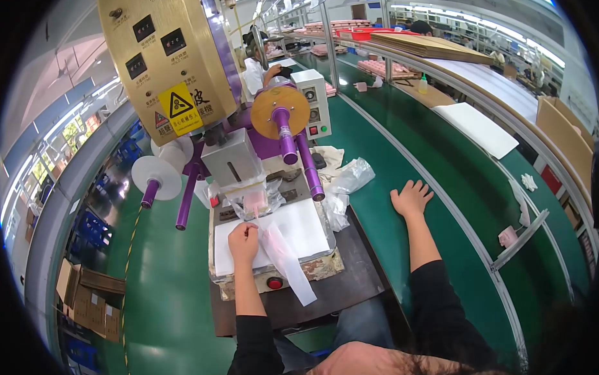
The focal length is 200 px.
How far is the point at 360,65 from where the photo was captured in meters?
1.55

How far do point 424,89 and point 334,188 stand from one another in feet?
3.41

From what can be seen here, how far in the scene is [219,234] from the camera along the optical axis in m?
0.60

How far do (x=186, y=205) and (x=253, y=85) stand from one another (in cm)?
131.5

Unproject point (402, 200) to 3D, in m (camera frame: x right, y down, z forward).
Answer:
(0.315, 0.040, 0.549)

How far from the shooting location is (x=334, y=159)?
2.444 ft

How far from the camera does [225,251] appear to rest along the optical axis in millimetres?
555

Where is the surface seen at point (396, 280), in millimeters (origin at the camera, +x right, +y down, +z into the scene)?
(253, 246, 437)

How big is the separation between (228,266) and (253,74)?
1470 millimetres

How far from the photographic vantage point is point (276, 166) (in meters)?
0.74

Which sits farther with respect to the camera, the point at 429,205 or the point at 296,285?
the point at 429,205

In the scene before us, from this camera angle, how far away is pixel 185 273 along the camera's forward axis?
183.1cm

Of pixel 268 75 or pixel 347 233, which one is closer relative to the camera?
pixel 347 233

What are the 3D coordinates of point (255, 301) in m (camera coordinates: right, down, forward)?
(-0.116, 0.295, 0.446)

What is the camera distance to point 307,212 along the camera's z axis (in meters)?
0.60

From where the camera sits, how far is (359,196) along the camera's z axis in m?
0.64

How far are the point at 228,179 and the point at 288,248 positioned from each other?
0.24m

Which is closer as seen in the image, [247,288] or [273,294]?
[247,288]

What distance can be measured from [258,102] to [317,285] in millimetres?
518

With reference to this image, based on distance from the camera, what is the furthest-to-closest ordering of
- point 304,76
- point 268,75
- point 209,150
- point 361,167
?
point 268,75 > point 361,167 > point 304,76 > point 209,150

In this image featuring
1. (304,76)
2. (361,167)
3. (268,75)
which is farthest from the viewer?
(268,75)

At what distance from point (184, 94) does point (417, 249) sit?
0.60 meters

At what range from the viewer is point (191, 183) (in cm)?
52.1
